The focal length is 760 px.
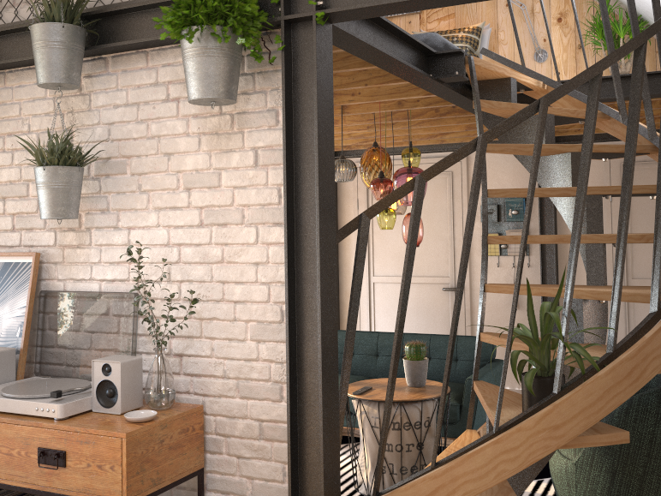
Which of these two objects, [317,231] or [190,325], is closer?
[317,231]

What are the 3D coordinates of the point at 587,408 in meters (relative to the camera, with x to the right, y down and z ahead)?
(0.88, 0.55, 2.63)

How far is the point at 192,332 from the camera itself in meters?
2.94

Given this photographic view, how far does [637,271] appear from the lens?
663 centimetres

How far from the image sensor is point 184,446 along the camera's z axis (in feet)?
9.15

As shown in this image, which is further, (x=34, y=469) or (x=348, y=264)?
(x=348, y=264)

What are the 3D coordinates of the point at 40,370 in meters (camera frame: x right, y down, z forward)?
(-1.22, 0.51, 3.24)

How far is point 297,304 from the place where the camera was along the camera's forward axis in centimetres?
269

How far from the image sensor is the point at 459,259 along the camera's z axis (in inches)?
288

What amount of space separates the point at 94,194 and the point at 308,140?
3.40 feet

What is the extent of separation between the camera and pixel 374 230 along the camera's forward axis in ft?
25.3

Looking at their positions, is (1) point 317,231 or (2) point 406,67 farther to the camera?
(2) point 406,67

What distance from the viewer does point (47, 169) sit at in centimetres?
290

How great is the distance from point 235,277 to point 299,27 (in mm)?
943

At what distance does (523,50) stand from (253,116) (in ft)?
15.9

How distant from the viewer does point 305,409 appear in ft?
8.83

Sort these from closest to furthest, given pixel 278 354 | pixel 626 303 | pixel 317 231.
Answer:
pixel 317 231 → pixel 278 354 → pixel 626 303

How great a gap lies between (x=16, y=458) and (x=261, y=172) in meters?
1.32

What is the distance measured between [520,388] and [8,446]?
5293mm

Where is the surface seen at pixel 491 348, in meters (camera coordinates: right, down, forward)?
(1.22, 0.76, 5.79)

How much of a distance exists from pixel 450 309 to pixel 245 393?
4.76 meters

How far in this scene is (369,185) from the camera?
16.5 feet

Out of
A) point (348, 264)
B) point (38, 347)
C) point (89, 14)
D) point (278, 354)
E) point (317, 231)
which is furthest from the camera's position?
point (348, 264)
